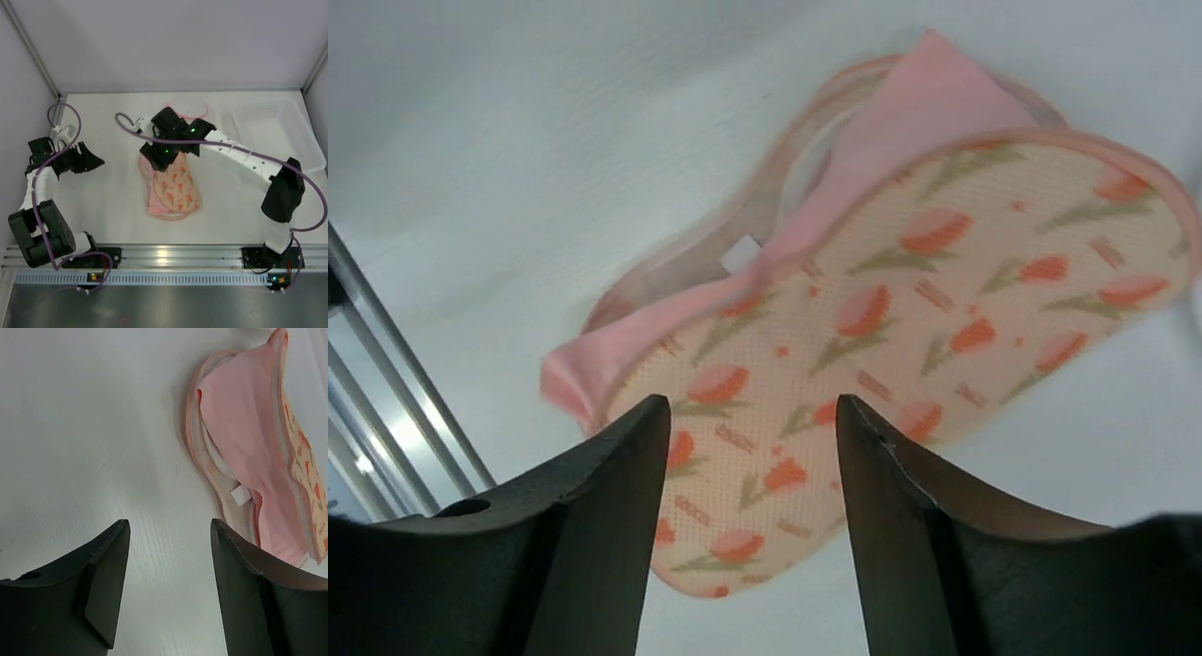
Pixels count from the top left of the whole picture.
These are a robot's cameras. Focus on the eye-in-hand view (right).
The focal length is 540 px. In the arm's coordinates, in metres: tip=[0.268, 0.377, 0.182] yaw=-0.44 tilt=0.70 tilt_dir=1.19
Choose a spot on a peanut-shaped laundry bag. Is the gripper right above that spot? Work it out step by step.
Peanut-shaped laundry bag: pixel (901, 355)
Where the gripper would land: (766, 335)
Error right in the picture: about 0.066 m
Error up in the picture: about -0.011 m
Picture right, in the arm's axes = (cos(yaw), sin(yaw)) = (cos(-0.44), sin(-0.44)) = (0.905, -0.426)
Picture up, in the arm's axes = (-sin(yaw), cos(yaw)) = (0.426, 0.905)
Move = error right * picture right + error up * picture up = 0.066 * (0.905, -0.426) + (-0.011) * (0.426, 0.905) = (0.055, -0.038) m
New position = tip + move = (0.268, 0.377) + (0.055, -0.038) = (0.323, 0.339) m
Length of the move = sqrt(0.055^2 + (-0.038)^2) = 0.067 m
Lined up (within 0.02 m)? 0.067 >= 0.02, so no
